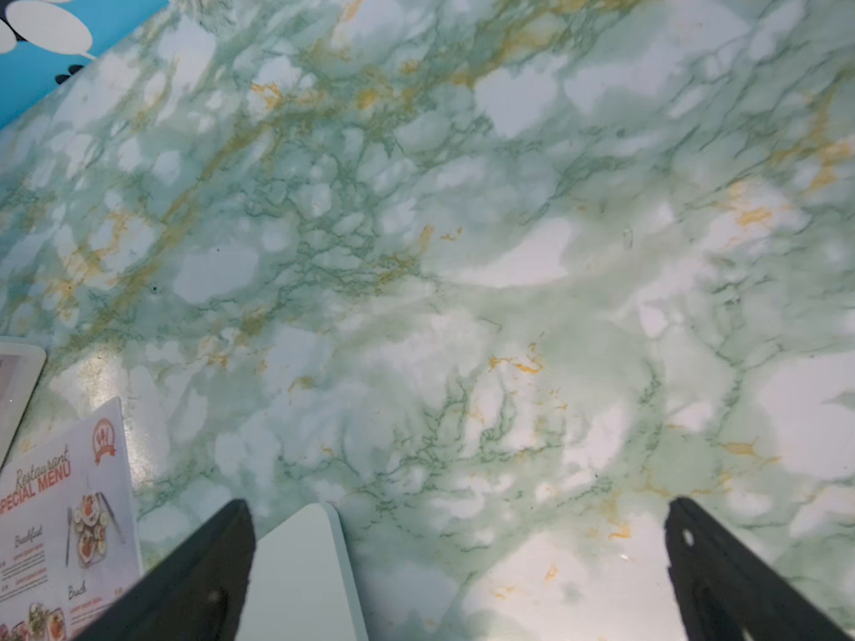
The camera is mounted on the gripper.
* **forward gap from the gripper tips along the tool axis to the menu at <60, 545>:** 0.145 m
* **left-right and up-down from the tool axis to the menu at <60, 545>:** 0.301 m left, 0.229 m down
